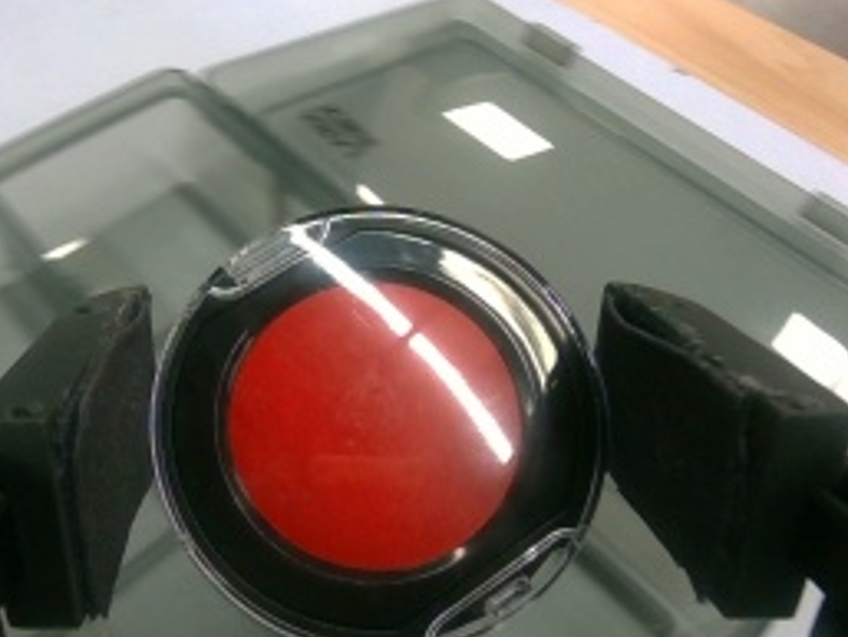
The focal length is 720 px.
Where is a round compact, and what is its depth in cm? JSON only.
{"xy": [377, 407], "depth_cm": 8.4}
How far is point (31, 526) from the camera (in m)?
0.071
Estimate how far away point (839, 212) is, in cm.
22.9
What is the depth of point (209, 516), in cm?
8.3
